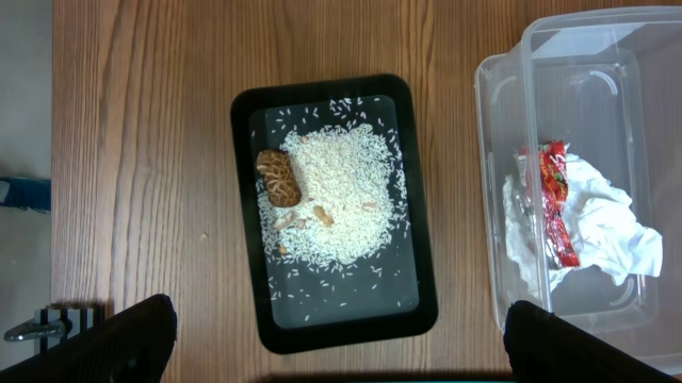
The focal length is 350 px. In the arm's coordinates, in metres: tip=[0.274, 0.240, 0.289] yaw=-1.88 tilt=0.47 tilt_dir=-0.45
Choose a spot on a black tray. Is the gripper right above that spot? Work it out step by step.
Black tray: at (422, 318)
Going straight down, the gripper lands at: (321, 224)
Gap right in the image ≈ 0.116 m
Gap up in the image ≈ -0.106 m
Image right, in the arm's axes = (cos(yaw), sin(yaw)) = (cos(-1.88), sin(-1.88)) = (-0.304, -0.953)
Image up, in the arm's axes = (-sin(yaw), cos(yaw)) = (0.953, -0.304)
Move = gap right · image right + gap up · image up = 0.116 · (-0.304, -0.953) + (-0.106) · (0.953, -0.304) = (-0.136, -0.078) m
Goal = tip + move = (0.274, 0.240) + (-0.136, -0.078) = (0.138, 0.162) m
Length of the move = √((-0.136)² + (-0.078)²) = 0.157 m
Lined up (within 0.02 m)? 0.157 ≥ 0.02, so no
